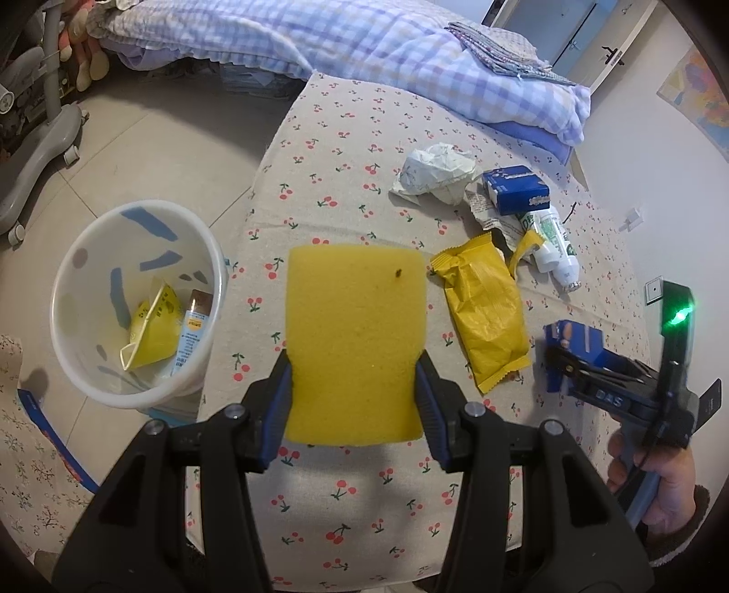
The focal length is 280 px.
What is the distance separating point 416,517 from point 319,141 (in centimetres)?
36.2

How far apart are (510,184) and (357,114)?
206mm

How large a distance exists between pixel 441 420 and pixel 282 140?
0.985 feet

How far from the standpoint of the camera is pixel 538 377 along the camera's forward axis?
0.722 ft

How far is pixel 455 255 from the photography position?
0.755 ft

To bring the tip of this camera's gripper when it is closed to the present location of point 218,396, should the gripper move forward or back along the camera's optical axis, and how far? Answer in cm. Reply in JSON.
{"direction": "forward", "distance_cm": 3.2}

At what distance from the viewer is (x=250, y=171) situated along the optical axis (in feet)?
2.071

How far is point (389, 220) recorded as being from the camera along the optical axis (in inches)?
9.63

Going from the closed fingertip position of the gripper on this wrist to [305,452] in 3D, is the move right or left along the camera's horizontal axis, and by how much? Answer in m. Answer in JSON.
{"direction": "left", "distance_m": 0.031}

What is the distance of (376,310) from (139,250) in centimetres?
29.0

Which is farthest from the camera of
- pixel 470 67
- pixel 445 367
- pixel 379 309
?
pixel 470 67

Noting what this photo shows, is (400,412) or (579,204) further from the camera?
(579,204)

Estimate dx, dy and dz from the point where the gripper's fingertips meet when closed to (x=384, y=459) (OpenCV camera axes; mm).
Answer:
(21, 81, 33)

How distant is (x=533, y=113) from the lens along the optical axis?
314 millimetres

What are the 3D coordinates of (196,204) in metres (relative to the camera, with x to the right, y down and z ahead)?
(-0.363, -0.191, 0.557)

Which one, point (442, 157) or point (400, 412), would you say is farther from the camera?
point (442, 157)

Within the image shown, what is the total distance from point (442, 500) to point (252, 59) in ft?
2.628

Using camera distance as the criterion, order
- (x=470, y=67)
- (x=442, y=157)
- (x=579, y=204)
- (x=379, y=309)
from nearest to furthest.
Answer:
(x=379, y=309) → (x=442, y=157) → (x=470, y=67) → (x=579, y=204)

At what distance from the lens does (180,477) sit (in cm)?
5.7

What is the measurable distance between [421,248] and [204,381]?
0.204 m

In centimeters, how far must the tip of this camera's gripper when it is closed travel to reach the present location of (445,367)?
10.4

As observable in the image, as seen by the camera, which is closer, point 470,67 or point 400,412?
point 400,412

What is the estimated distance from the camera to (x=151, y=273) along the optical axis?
0.288m

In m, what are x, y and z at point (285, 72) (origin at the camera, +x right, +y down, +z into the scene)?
(-0.151, -0.476, 0.475)

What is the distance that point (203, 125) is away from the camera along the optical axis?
66.1 centimetres

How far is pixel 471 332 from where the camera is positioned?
0.671ft

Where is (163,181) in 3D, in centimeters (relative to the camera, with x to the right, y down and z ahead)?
(-48.3, -26.8, 55.6)
